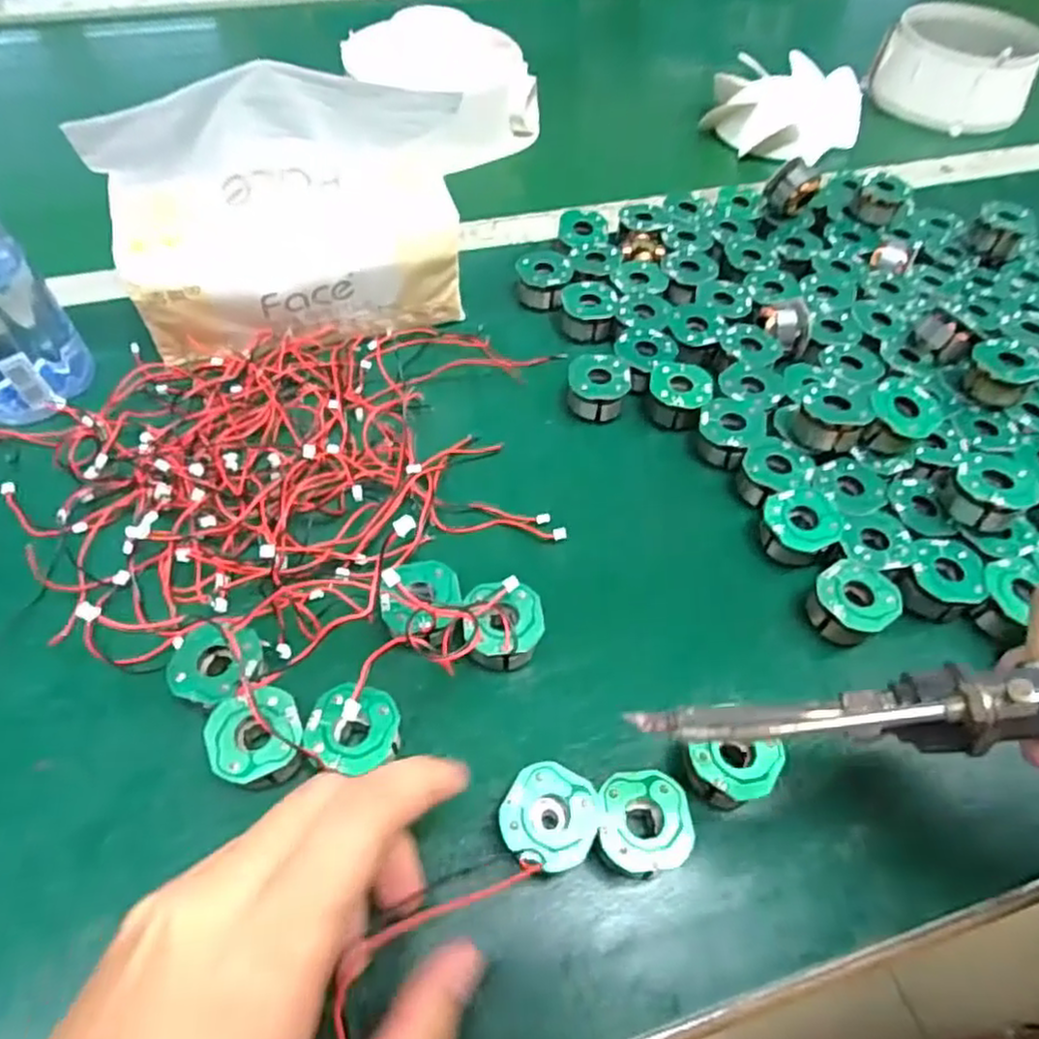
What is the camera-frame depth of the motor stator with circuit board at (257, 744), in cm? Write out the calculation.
Edges: (261, 687), (261, 789)
Real size across the line of sight: about 3.5 cm
Size in pixels = 789 - 687 = 102 px
Focal length: about 690 px
Distance from the camera = focal length * real size / size in pixels = 690 * 3.5 / 102 = 23.7 cm
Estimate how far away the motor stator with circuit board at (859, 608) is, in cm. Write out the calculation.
Edges: (882, 573), (820, 636)
Real size across the line of sight: about 3.6 cm
Size in pixels = sqrt((882 - 820)^2 + (636 - 573)^2) = 88 px
Distance from the camera = focal length * real size / size in pixels = 690 * 3.6 / 88 = 28.2 cm
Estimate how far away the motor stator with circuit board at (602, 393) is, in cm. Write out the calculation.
Edges: (598, 353), (598, 423)
Real size across the line of sight: about 3.6 cm
Size in pixels = 423 - 353 = 70 px
Distance from the camera = focal length * real size / size in pixels = 690 * 3.6 / 70 = 35.5 cm
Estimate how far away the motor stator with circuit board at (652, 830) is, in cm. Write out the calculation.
Edges: (645, 770), (645, 877)
Real size across the line of sight: about 3.6 cm
Size in pixels = 877 - 770 = 107 px
Distance from the camera = focal length * real size / size in pixels = 690 * 3.6 / 107 = 23.2 cm
